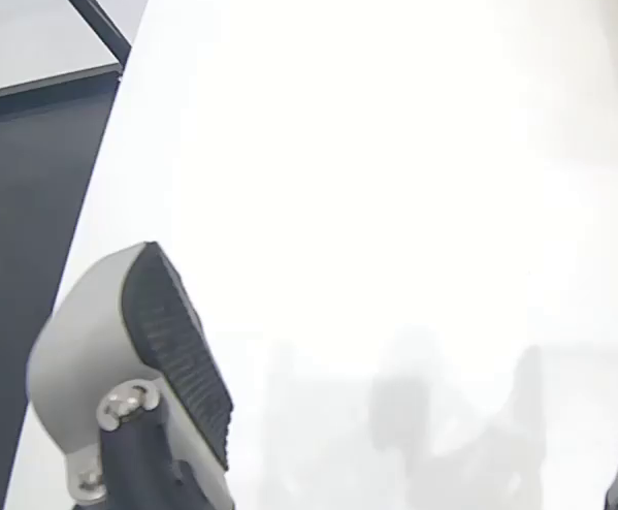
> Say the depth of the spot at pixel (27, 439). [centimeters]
27.3cm
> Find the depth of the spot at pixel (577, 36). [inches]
10.9in
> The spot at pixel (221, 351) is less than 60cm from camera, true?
Yes
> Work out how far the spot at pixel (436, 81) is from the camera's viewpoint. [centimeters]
29.3cm
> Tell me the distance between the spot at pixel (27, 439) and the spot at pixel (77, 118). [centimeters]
52.5cm
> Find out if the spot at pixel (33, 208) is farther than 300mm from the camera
Yes
